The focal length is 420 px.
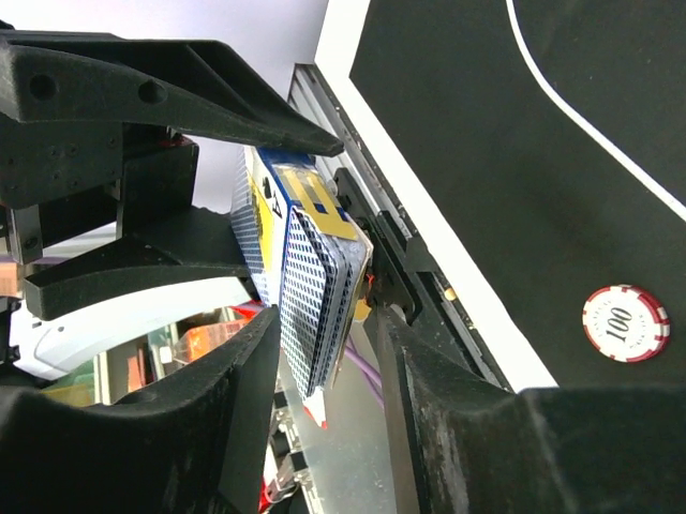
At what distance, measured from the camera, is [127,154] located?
192mm

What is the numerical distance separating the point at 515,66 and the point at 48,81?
0.25 meters

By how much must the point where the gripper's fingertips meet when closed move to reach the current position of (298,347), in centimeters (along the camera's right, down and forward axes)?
(-1.1, 1.2, 0.3)

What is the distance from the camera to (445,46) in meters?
0.32

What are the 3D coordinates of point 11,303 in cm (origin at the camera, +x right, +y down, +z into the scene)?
(-28.7, 3.8, 35.6)

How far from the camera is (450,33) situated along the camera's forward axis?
12.31 inches

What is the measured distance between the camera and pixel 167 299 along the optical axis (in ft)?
1.17

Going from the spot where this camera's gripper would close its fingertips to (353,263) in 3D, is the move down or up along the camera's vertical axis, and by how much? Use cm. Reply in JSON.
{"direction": "up", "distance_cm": 1.8}

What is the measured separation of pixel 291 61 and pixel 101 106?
1.577 ft

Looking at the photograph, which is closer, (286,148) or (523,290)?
(286,148)

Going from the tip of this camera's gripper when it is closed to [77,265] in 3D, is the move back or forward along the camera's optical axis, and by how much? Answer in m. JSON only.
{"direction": "forward", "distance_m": 0.033}

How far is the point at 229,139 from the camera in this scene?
0.17 metres

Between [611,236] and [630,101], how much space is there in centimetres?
6.9

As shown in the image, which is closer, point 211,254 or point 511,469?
point 511,469

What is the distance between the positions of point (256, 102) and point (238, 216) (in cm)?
5.8

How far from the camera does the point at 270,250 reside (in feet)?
0.56

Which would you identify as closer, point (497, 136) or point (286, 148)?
point (286, 148)

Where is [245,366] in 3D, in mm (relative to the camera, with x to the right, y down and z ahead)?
(-22, 24, 93)

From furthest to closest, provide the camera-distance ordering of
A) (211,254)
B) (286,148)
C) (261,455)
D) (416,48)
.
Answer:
(416,48)
(211,254)
(286,148)
(261,455)

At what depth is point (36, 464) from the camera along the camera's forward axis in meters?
0.04

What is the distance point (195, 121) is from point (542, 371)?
253 mm

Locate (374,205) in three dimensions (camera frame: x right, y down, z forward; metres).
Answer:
(0.030, -0.057, 0.444)

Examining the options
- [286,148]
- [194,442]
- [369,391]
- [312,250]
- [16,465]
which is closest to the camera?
[16,465]

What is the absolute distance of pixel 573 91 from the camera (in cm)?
23.4

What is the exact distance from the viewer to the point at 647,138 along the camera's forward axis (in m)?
0.20

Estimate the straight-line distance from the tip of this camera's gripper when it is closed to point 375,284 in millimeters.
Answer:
290

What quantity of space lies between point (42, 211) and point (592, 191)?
0.888 ft
